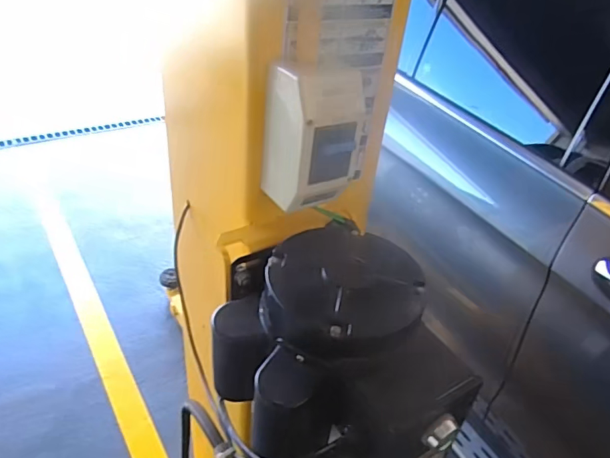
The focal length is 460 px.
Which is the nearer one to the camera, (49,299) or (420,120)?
(420,120)

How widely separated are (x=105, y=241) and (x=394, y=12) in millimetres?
2287

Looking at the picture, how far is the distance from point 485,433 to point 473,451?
6.1 centimetres

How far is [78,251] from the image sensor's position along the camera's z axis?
2360 mm

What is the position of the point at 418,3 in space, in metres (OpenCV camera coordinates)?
(0.327, -0.647, 1.334)

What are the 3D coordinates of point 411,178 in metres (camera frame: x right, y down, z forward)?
(0.334, -0.160, 1.456)

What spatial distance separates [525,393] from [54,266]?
6.834 ft

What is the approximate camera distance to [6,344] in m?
1.93

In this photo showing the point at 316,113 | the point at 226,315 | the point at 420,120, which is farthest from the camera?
the point at 420,120

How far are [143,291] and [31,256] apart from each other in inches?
25.22

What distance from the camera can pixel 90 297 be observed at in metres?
2.11

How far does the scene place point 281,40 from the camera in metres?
0.43

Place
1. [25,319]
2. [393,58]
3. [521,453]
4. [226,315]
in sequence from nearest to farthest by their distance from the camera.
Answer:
[226,315]
[393,58]
[521,453]
[25,319]

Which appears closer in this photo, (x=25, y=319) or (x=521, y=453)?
(x=521, y=453)

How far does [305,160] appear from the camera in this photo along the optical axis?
0.43 m

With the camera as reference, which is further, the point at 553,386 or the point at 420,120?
the point at 420,120

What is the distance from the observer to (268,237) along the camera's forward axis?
51.6 centimetres

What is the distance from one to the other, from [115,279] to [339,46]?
2.02 metres

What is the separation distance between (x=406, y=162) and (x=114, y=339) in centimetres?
135.4

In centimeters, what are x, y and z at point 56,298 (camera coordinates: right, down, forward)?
(-113.6, 31.7, 212.3)

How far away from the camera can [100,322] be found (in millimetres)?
1984

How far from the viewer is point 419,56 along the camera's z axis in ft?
4.53

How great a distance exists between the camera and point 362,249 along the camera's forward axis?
1.654ft
